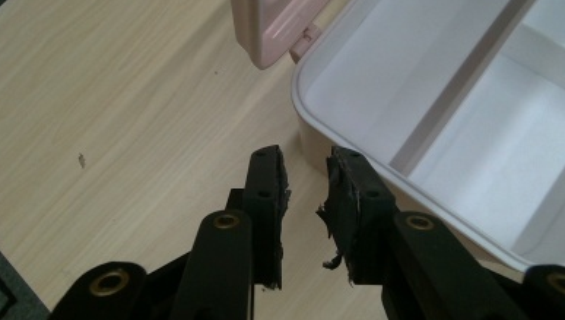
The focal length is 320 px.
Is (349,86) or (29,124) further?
(29,124)

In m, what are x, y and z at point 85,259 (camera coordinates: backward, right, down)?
(-0.287, -0.181, 0.091)

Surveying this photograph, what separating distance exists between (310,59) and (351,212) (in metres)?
0.109

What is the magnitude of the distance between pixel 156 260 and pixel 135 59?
20.6 centimetres

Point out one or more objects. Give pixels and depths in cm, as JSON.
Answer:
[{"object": "box", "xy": [437, 107], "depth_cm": 18.1}]

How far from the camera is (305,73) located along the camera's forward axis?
173 mm

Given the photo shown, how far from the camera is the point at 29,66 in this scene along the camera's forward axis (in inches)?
13.30

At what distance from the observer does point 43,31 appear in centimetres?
34.7

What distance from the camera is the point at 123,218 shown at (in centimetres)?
29.2

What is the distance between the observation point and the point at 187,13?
0.336m

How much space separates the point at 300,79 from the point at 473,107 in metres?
0.100

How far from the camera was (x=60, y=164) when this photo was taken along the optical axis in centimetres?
30.9

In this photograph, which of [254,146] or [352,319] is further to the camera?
[254,146]

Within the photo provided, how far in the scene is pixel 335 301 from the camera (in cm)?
26.2

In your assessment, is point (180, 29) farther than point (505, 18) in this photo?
Yes

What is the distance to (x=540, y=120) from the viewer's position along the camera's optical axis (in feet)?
0.569

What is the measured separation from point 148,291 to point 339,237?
0.053 meters

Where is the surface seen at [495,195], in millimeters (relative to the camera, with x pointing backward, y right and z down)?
(-168, 113, 19)
